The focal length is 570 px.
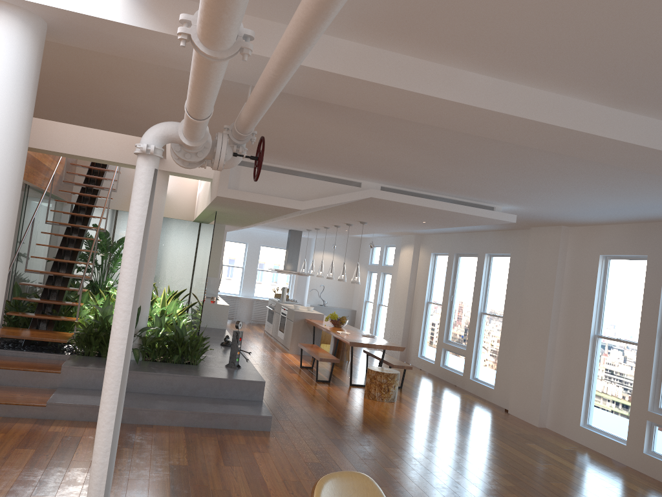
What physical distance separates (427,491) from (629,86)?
3.40 metres

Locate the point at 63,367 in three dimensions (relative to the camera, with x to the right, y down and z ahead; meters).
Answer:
(-2.71, 1.20, 5.79)

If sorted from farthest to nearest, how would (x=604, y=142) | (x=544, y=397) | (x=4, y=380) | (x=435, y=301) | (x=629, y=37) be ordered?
(x=435, y=301) → (x=544, y=397) → (x=4, y=380) → (x=604, y=142) → (x=629, y=37)

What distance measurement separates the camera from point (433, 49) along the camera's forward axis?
2.77 meters

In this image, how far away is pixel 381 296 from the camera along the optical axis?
14209 millimetres

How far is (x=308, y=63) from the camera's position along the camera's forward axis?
2.74 meters

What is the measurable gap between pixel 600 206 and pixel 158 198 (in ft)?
15.9

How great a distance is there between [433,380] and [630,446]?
4.24 m

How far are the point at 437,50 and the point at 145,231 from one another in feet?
5.53

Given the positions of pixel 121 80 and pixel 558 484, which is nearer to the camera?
pixel 121 80

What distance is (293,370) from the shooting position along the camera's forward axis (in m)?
9.35

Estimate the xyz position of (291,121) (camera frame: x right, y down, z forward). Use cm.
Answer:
(-29, -92, 416)

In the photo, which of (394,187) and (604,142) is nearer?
(604,142)

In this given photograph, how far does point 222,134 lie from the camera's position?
318 cm

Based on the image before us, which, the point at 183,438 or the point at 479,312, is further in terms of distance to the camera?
the point at 479,312

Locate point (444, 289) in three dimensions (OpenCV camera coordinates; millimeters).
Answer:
(2164, 783, 10933)

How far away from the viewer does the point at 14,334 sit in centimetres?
622

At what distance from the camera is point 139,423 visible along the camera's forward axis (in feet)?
17.8

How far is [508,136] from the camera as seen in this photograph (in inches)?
137

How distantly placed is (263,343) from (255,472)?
749 centimetres

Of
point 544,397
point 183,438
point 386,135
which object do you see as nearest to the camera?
point 386,135

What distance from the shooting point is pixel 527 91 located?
3.08 m

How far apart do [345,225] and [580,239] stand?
4.06 metres
